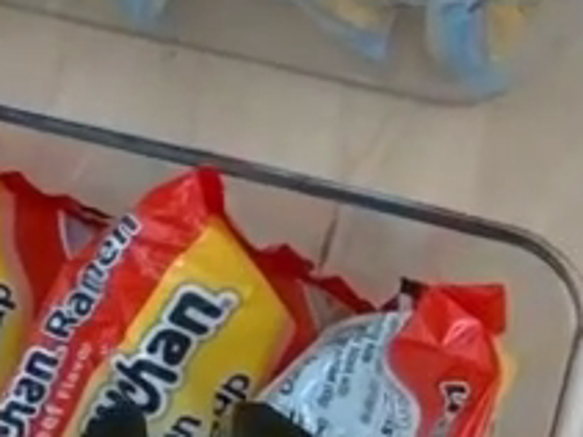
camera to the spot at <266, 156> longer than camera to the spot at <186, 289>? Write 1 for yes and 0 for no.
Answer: 1
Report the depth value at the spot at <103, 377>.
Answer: 21.0 cm
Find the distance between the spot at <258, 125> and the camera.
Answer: 30.6 cm
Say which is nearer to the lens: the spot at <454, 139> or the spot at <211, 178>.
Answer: the spot at <211, 178>
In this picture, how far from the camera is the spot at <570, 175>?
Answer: 30.5 cm
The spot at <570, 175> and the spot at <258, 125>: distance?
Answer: 9.8 cm
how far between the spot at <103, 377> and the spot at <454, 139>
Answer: 14.9 cm
